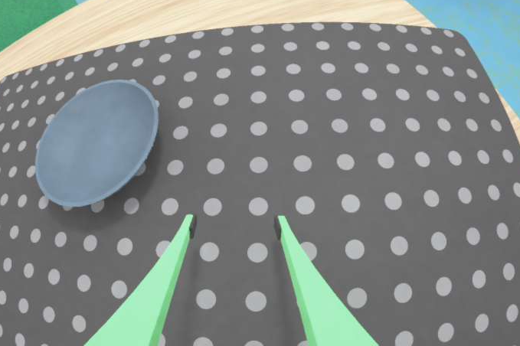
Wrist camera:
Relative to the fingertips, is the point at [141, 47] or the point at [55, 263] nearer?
the point at [55, 263]

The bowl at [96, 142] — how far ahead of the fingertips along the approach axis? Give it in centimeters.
about 7.6 cm

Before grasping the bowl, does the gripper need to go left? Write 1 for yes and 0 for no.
1

